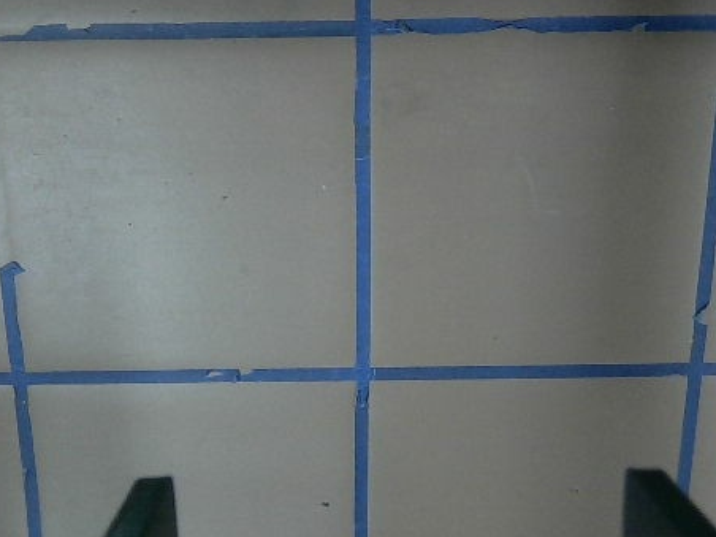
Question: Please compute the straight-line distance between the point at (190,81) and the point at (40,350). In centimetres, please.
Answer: 22.1cm.

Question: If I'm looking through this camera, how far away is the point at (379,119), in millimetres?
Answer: 484mm.

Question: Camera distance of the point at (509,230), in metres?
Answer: 0.507m.

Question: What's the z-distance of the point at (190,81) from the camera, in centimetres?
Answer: 47.4cm.

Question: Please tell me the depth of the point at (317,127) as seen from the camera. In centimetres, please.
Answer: 48.4cm.

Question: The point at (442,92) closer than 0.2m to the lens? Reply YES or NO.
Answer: NO.

